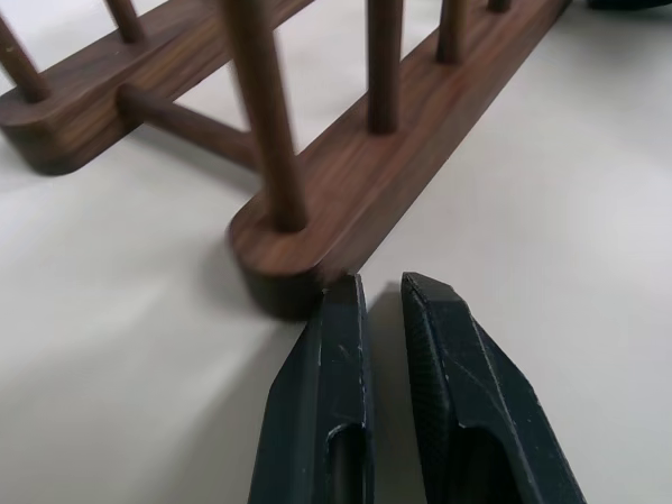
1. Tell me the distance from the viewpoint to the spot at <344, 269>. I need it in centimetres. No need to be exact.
From the lens, the spot at <344, 269> is about 10 cm away.
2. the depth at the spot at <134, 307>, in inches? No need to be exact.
The camera sees the spot at <134, 307> at a depth of 4 in.
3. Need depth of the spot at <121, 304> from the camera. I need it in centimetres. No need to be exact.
The camera is separated from the spot at <121, 304> by 11 cm.
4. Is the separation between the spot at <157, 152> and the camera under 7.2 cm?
No.
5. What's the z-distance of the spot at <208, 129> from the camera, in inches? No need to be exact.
The distance between the lens and the spot at <208, 129> is 5 in.
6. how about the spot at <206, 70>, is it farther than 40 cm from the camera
No.
